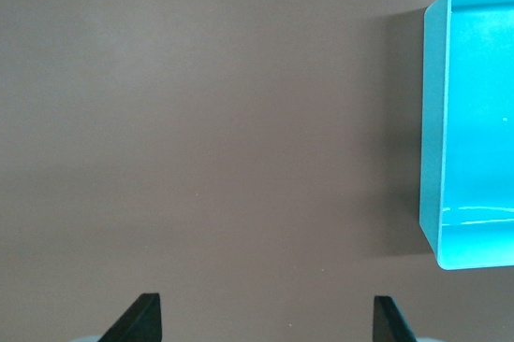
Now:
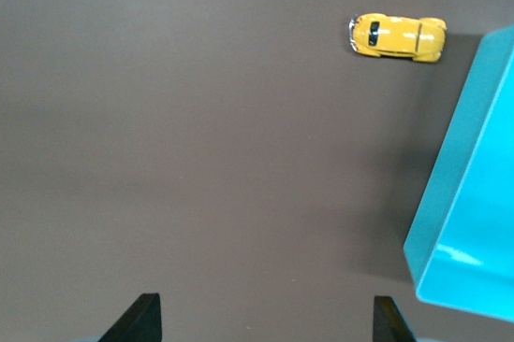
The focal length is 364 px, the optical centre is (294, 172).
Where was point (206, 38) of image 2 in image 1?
[192, 62]
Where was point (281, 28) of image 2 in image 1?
[258, 37]
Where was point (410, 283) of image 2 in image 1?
[431, 254]
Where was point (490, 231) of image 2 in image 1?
[500, 185]
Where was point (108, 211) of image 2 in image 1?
[136, 240]
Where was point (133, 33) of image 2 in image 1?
[126, 71]
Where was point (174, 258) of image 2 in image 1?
[205, 272]
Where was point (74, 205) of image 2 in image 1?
[104, 240]
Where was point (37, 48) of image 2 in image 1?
[45, 104]
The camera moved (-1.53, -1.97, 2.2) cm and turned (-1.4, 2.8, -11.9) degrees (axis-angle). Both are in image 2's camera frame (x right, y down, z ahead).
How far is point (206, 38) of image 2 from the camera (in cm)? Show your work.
In image 1: (192, 62)
Lens distortion: small
Corrected for the turn = (192, 62) rotated by (1.4, -2.8, 11.9) degrees = (198, 30)
Disparity in x = 198 − 206 = -8 px, too small to triangulate
Depth ≈ 43.8 cm
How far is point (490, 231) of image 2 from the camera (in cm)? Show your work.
In image 1: (500, 185)
Lens distortion: small
Corrected for the turn = (500, 185) rotated by (1.4, -2.8, 11.9) degrees = (471, 215)
Disparity in x = 471 − 490 = -19 px
Pixels from centre = 471 − 294 = 177 px
Depth = (focal length × move right − pixels from centre × move ahead) ÷ disparity = (364 × (-1.53) − 177 × 2.2) ÷ (-19) = (-556.92 − 389.4) ÷ (-19) = -946.32 ÷ (-19) = 49.8 cm
